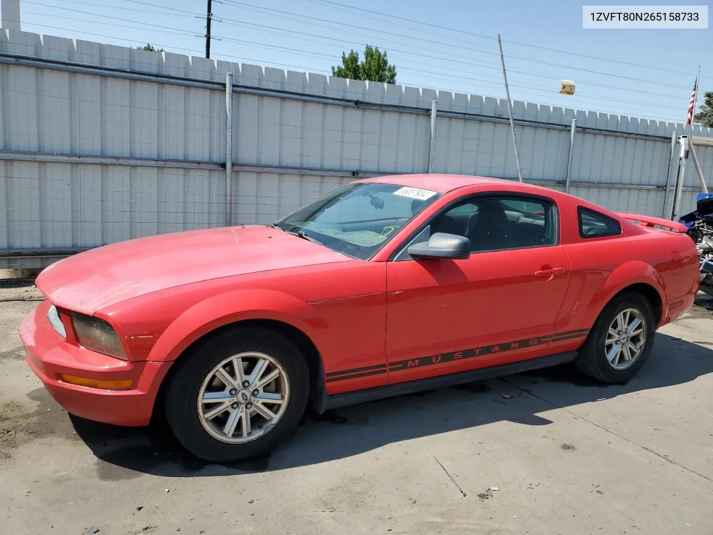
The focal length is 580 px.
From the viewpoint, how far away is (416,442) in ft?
11.6

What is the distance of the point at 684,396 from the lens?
4559mm

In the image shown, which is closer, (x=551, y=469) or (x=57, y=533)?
(x=57, y=533)

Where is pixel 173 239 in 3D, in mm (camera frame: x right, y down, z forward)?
(-1263, -194, 4023)

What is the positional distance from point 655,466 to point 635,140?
10093 mm

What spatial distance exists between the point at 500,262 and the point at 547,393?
123cm

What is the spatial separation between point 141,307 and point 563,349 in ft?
9.91

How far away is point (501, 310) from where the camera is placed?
386cm

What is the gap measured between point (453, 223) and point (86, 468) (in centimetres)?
258

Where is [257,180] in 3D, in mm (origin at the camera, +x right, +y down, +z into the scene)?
(-1377, -1200, 8078)

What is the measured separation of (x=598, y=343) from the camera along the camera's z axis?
4445mm

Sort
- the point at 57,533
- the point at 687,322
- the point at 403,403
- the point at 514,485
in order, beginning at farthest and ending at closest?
the point at 687,322 → the point at 403,403 → the point at 514,485 → the point at 57,533

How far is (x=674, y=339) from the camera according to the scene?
614cm

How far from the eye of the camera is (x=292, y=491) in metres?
2.96

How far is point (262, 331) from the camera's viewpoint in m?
3.09

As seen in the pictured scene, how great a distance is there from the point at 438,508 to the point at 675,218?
9570 mm

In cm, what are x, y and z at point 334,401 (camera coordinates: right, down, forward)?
(-13, 78, 340)

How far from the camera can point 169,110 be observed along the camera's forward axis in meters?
7.38

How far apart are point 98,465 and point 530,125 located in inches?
368

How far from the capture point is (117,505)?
2770 millimetres

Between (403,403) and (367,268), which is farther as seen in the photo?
(403,403)

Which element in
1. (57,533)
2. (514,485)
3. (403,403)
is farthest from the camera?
(403,403)

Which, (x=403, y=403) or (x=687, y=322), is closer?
(x=403, y=403)
